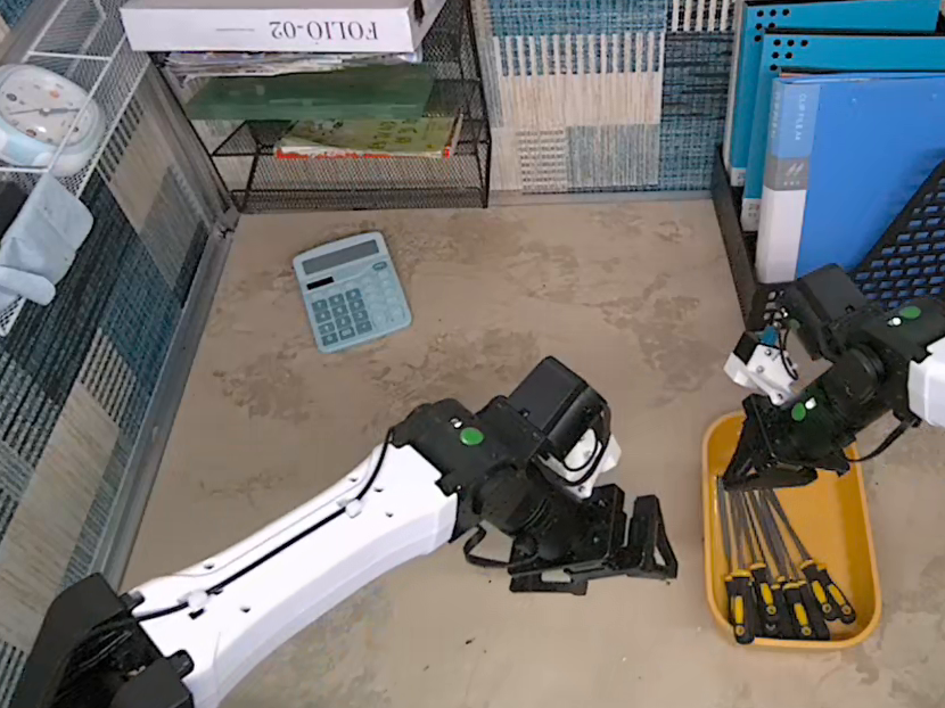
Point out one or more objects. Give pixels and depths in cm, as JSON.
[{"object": "white round clock", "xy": [37, 116], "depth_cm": 76.3}, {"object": "green book on shelf", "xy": [375, 92], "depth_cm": 105.6}, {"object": "white folio box", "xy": [318, 0], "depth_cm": 83.9}, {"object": "black wire desk shelf", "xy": [330, 83], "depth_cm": 102.1}]
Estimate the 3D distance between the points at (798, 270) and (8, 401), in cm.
83.8
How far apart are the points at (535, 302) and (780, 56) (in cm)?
42.8
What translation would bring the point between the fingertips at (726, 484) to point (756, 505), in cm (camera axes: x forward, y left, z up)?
11.2, -4.8, -5.0
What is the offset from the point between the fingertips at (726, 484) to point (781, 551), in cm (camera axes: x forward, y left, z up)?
8.1, -6.9, -8.9
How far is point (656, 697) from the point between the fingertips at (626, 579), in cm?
14.8
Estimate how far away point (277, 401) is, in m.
1.02
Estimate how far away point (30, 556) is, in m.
0.85
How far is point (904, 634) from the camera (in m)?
0.85
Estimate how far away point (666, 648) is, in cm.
84.0
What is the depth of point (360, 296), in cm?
110.1
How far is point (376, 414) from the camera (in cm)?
101.6
